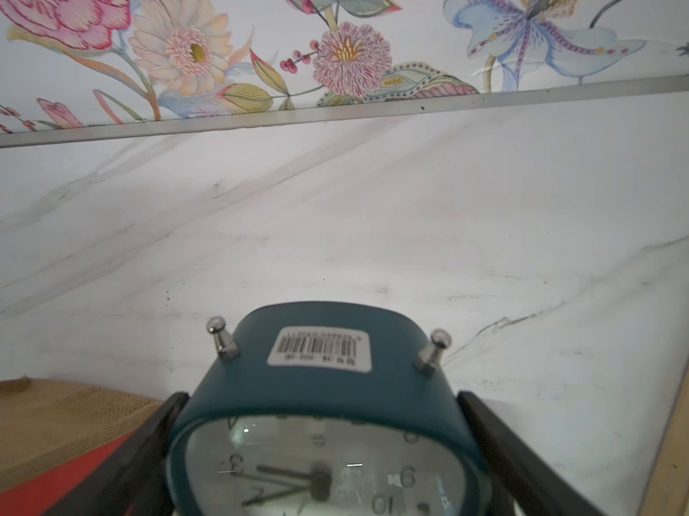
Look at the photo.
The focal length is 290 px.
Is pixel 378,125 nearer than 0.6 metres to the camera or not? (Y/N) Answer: Y
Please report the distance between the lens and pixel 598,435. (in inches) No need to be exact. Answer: approximately 10 inches
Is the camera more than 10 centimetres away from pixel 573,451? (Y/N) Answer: Y
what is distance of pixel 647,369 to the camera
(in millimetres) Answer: approximately 255 millimetres
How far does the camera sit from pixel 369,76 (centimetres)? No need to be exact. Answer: approximately 33 centimetres
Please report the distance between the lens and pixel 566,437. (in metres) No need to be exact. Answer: approximately 0.25 metres
